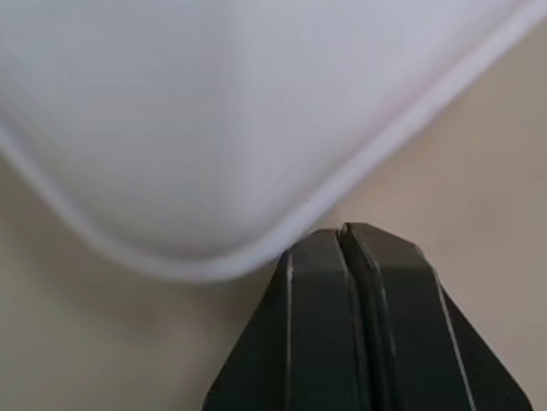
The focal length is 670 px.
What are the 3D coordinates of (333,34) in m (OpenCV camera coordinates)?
(0.008, -0.022, 0.087)

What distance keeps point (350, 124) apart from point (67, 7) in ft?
0.124

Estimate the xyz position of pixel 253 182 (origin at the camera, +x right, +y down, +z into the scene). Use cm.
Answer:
(-0.2, -0.3, 8.1)

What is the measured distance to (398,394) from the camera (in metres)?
0.059

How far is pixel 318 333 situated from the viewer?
65 millimetres

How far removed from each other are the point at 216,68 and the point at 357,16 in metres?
0.020

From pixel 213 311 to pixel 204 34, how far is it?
0.112 ft

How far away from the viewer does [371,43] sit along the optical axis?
88 mm

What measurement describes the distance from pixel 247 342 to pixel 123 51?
0.127 ft

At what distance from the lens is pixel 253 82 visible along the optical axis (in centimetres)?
8.4

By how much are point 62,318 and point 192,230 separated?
2.1 cm

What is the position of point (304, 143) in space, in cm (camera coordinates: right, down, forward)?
(0.4, -0.8, 8.4)

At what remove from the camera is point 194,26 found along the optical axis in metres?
0.084

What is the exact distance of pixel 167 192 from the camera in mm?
80

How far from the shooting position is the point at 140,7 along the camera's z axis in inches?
3.30

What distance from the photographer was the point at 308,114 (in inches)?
3.33

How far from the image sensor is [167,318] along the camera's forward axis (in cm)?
8.4

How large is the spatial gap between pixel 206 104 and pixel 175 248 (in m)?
0.018
